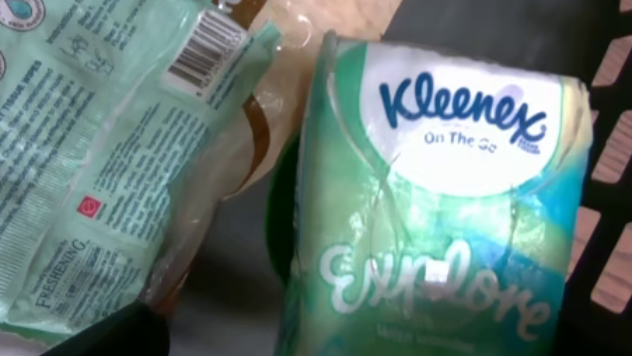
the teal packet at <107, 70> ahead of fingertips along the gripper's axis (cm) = 6.6
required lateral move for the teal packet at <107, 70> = left
